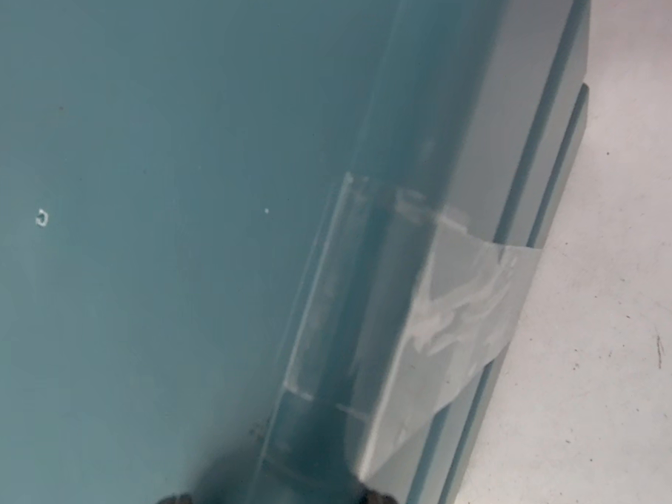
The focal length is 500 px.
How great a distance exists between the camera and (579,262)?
0.885 ft

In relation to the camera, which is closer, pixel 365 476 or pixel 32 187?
pixel 365 476

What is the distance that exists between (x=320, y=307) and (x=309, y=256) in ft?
0.047

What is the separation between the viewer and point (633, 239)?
0.261m

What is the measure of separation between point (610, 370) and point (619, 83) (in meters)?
0.134

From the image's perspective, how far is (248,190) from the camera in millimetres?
93

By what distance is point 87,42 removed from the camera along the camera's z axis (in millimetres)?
116

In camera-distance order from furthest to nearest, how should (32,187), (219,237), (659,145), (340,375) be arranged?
(659,145)
(32,187)
(219,237)
(340,375)

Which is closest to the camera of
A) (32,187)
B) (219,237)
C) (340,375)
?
(340,375)

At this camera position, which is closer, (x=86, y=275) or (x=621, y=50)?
(x=86, y=275)

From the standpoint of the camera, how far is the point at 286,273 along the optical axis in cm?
8.9

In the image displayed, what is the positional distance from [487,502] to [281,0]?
0.267m

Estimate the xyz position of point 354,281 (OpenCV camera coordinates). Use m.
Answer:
(0.002, 0.004, 0.072)

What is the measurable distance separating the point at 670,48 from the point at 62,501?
1.010 ft

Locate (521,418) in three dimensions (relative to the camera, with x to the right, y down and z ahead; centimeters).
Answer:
(9.5, 8.1, 27.5)

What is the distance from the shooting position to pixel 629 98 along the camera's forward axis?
0.873 feet

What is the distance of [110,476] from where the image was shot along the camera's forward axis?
0.105 metres

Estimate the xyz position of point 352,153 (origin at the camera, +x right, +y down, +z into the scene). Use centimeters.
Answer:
(0.2, -1.6, 8.5)

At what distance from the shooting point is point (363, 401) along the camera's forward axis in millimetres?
74

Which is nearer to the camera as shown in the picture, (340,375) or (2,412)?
(340,375)

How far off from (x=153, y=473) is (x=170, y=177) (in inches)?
2.24

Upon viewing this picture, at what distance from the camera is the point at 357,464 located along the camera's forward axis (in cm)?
7.6

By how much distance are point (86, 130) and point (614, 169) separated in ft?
0.821
